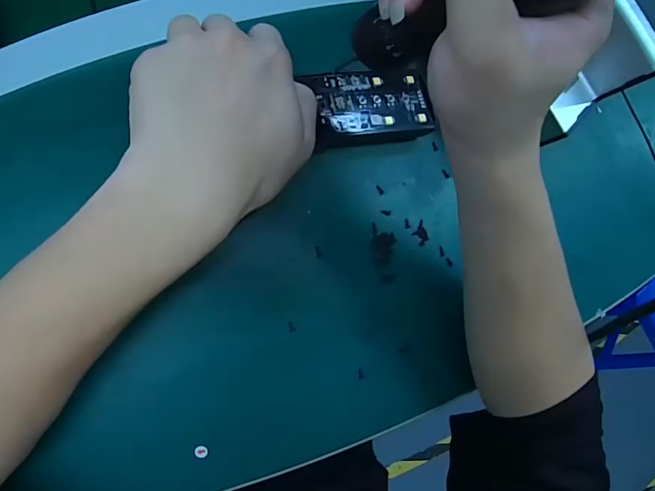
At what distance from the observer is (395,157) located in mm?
315

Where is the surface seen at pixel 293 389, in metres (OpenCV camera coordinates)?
(-0.020, 0.091, 0.284)

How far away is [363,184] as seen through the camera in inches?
12.06

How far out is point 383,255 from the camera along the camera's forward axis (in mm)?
307

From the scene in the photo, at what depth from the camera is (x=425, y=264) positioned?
1.036ft

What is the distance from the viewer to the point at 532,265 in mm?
215

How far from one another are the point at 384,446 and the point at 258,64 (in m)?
0.998

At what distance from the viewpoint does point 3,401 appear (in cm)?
16.2

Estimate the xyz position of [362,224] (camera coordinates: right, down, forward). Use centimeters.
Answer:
(2.3, -1.4, 30.4)

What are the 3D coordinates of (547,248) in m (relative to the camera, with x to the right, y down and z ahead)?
(0.112, 0.000, 0.213)

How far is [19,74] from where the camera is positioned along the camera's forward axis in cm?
24.4

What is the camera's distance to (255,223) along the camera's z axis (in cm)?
28.3

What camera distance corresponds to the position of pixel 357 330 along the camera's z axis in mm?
299
